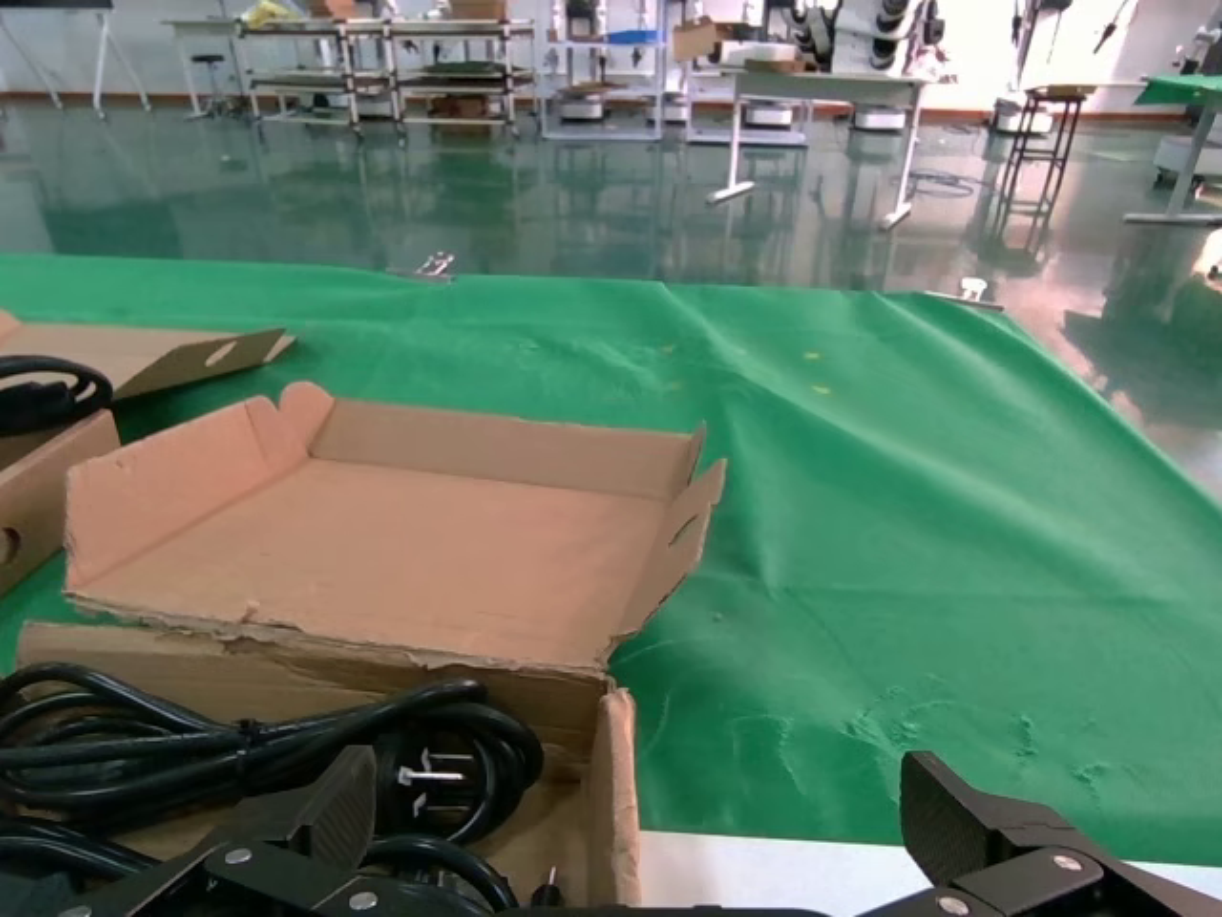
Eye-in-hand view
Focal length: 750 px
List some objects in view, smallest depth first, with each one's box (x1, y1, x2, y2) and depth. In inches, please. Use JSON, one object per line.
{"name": "black power cable", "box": [363, 835, 519, 911], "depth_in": 8.4}
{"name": "black power cable", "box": [0, 818, 157, 881], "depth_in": 9.2}
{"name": "black power cable", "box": [0, 663, 542, 842], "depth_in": 9.7}
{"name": "open cardboard box", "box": [19, 384, 726, 904], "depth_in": 13.6}
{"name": "black power cable", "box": [0, 355, 113, 437], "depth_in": 15.1}
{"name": "green tablecloth", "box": [0, 258, 1222, 864], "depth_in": 15.3}
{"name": "open cardboard box", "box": [0, 311, 292, 596], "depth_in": 17.2}
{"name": "white folding table", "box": [706, 71, 928, 229], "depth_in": 107.9}
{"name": "open cardboard box", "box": [672, 15, 741, 63], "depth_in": 125.5}
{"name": "black power cable", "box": [909, 170, 983, 199], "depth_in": 155.7}
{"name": "black stool", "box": [1001, 86, 1094, 212], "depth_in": 158.5}
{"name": "black stool", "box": [191, 53, 227, 117], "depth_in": 214.8}

